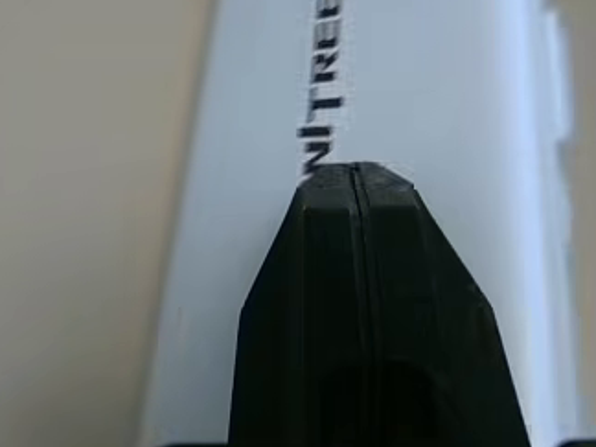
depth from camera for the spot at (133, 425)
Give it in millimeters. 166 millimeters
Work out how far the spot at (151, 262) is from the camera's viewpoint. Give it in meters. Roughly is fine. 0.18 meters
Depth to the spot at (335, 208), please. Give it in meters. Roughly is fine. 0.10 meters
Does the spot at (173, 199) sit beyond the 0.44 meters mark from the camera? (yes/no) no
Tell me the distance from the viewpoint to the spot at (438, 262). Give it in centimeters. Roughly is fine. 9 centimeters
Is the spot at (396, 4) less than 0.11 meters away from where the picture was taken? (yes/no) no
